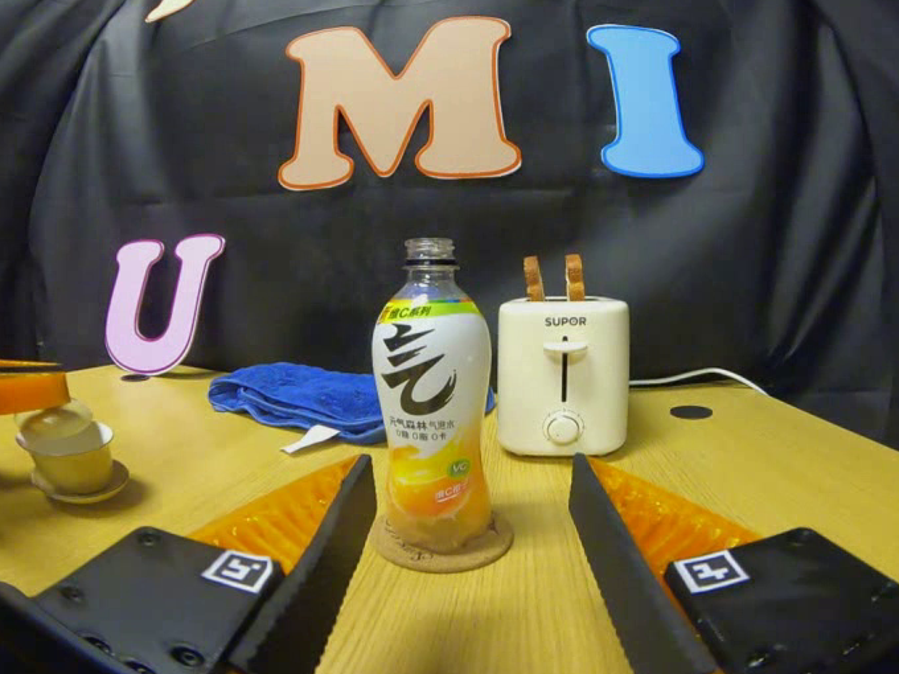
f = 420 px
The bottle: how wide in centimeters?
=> 5.5 cm
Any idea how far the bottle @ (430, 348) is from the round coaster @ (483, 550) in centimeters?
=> 15.9 cm
